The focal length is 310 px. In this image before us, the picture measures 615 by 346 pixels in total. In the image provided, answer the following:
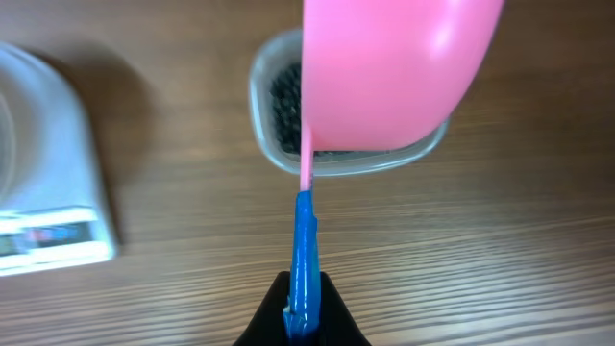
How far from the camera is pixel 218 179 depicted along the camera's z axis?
326 millimetres

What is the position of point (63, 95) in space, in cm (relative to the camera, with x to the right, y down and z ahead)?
(-22.5, -7.2, 28.8)

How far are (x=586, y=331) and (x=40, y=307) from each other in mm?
630

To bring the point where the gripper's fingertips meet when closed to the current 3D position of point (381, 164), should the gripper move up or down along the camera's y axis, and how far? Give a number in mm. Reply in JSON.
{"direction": "up", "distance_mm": 41}

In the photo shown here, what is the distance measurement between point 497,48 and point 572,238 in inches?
9.32

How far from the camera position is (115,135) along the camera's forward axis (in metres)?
0.315

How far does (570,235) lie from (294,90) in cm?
35.8

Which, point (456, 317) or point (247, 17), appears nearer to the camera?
point (247, 17)

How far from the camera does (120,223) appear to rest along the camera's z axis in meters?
0.327

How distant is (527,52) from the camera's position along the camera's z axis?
1.074 feet

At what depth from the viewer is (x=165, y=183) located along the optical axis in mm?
324

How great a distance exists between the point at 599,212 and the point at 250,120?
0.409 m

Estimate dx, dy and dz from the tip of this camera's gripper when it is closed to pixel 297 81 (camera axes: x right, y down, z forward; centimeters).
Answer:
(-0.6, -11.9, 19.2)

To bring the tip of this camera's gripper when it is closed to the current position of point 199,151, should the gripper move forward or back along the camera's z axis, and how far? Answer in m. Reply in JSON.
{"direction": "forward", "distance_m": 0.227}

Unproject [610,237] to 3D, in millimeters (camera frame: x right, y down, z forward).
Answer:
(358, 76, 361)

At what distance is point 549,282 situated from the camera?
1.196 ft

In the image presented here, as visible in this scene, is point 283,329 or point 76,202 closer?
point 283,329

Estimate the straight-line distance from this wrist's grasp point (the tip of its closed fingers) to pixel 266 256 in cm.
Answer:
25.5

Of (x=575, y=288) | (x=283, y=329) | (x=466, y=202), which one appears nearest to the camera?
(x=283, y=329)

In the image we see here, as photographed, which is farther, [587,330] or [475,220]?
[587,330]

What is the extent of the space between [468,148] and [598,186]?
16.3 cm

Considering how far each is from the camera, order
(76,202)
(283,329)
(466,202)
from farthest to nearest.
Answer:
(466,202), (76,202), (283,329)

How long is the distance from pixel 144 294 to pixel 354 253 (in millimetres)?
234

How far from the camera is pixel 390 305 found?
35.7cm

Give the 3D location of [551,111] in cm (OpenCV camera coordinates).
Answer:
(27.0, -6.7, 33.7)

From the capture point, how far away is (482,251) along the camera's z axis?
13.95 inches

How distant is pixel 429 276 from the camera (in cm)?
35.5
